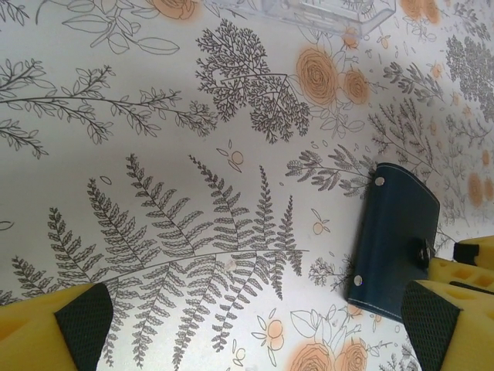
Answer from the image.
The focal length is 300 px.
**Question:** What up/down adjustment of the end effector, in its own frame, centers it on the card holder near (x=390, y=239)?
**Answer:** It's 2.1 inches down in the gripper's frame.

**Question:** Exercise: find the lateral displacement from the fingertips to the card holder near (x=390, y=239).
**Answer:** Close to 3.8 inches to the right.

